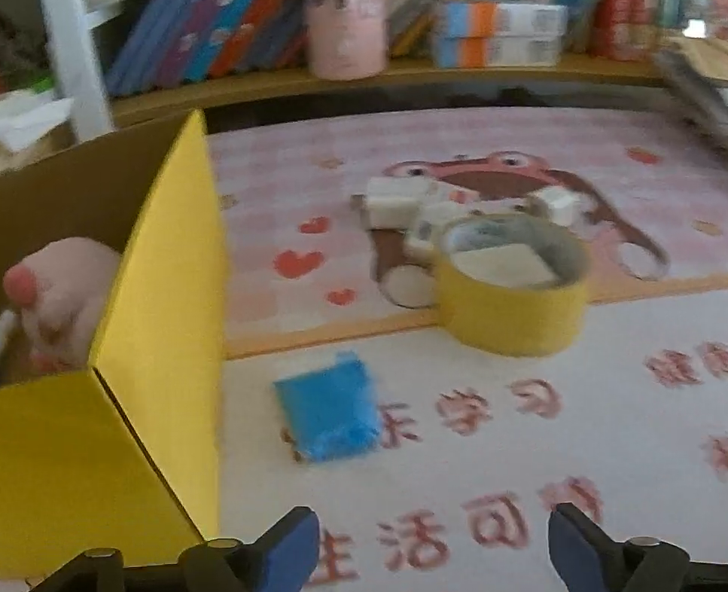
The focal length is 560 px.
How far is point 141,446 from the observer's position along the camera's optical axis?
0.533 ft

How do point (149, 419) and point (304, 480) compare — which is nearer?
point (149, 419)

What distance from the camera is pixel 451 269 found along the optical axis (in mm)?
295

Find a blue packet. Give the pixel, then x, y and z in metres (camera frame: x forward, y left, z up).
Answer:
(330,407), at (0.265, 0.016, -0.053)

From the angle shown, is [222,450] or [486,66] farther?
[486,66]

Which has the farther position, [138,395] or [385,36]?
[385,36]

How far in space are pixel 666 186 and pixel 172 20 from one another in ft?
1.906

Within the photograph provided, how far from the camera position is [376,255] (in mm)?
382

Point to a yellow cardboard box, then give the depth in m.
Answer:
(157, 343), 0.197 m

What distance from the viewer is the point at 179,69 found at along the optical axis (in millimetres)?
639

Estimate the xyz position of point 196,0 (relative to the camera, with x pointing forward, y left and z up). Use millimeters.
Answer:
(593, 210, 361)

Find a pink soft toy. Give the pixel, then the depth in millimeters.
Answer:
(59, 299), 262 millimeters

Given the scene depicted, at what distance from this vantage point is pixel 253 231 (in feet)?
1.385

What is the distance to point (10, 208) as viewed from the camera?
0.315 metres

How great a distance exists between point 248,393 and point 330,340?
5.6 cm

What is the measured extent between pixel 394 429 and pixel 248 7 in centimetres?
55.8

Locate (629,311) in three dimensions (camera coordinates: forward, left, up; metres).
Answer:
(0.319, -0.163, -0.006)

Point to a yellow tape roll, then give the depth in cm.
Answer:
(511,299), 27.9 cm

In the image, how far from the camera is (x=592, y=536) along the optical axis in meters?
0.099

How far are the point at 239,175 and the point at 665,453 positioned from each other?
421mm

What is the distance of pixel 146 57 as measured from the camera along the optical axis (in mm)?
625
